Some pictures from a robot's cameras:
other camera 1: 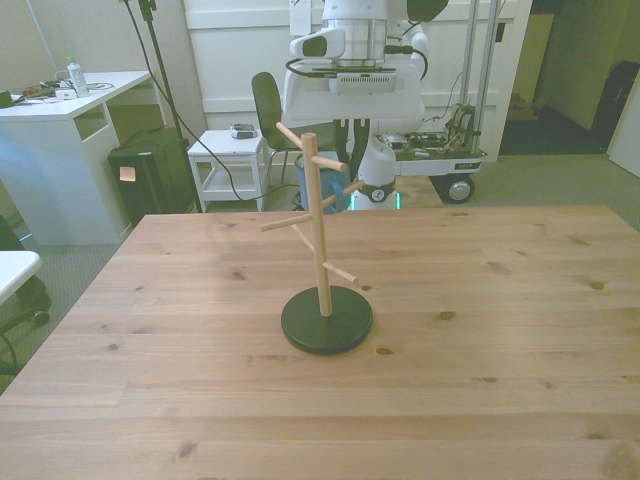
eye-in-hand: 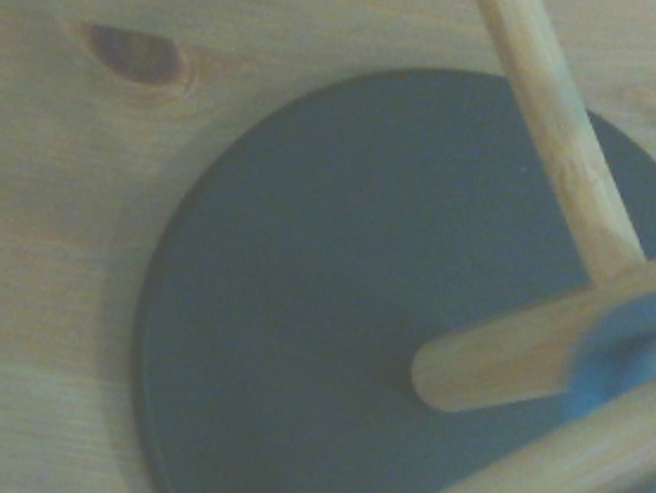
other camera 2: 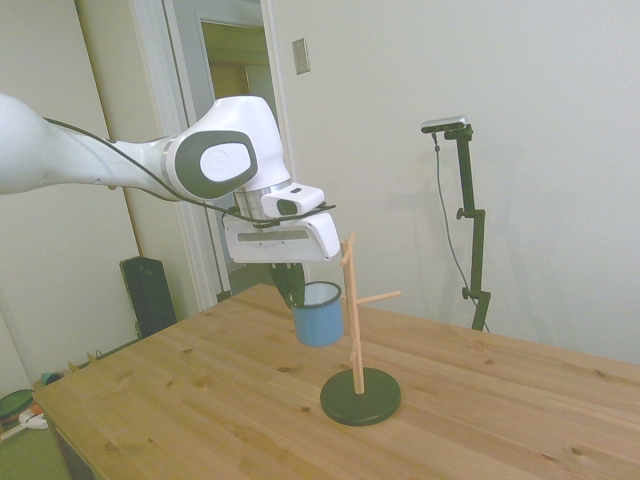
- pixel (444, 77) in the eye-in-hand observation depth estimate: 38.2 centimeters
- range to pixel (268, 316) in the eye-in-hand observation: 36.0 centimeters
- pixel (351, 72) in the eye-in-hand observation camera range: 38.9 centimeters
